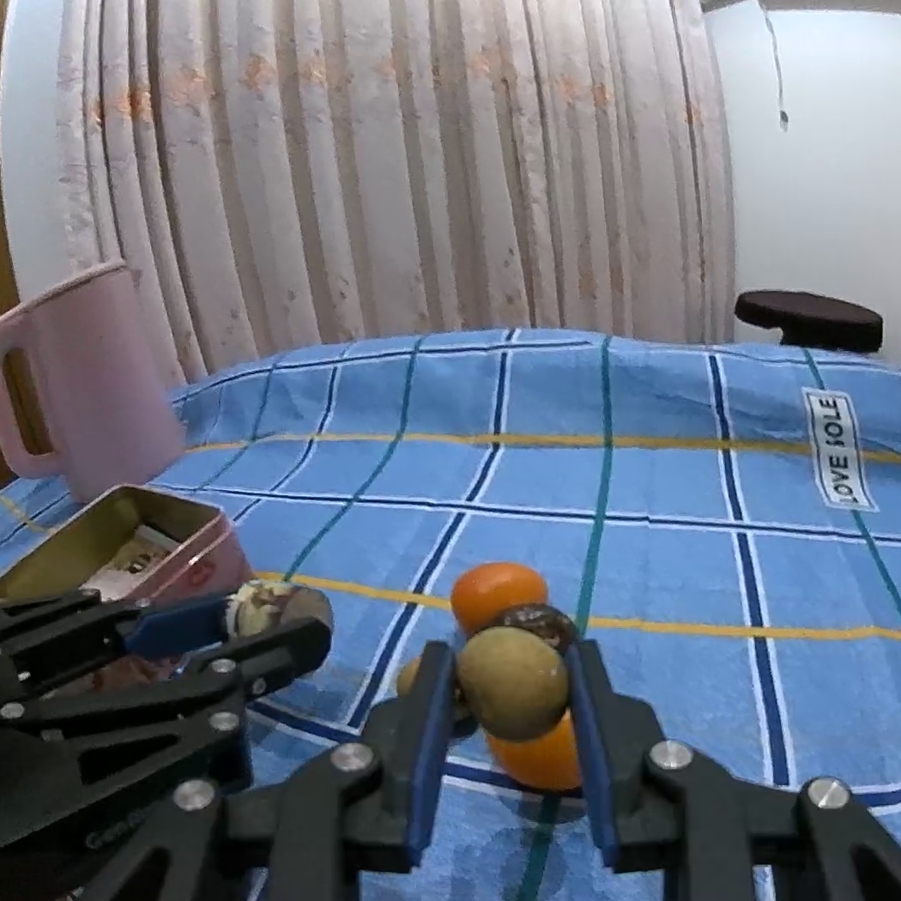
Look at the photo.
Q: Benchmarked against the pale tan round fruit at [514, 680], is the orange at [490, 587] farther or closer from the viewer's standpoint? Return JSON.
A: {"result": "farther"}
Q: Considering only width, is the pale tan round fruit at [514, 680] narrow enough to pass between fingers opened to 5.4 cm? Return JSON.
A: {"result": true}
